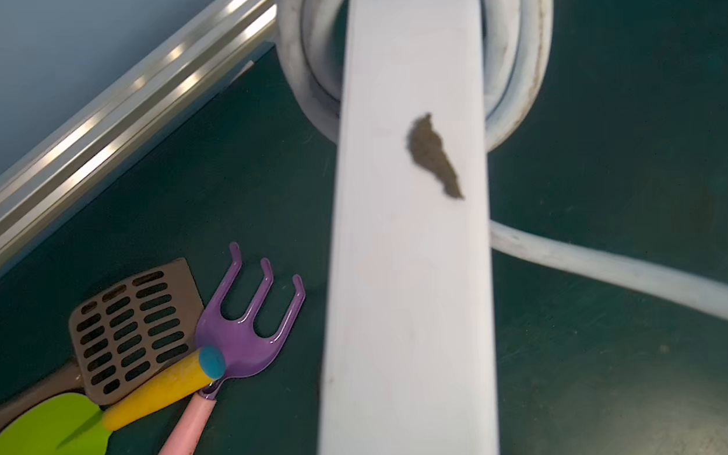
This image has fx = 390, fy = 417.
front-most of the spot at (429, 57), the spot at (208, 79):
spot at (429, 57)
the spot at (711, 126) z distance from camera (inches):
12.2
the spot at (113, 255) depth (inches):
14.1
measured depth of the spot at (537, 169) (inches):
12.7
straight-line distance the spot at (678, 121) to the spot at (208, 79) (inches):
15.5
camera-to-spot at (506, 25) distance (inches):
2.8
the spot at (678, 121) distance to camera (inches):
12.4
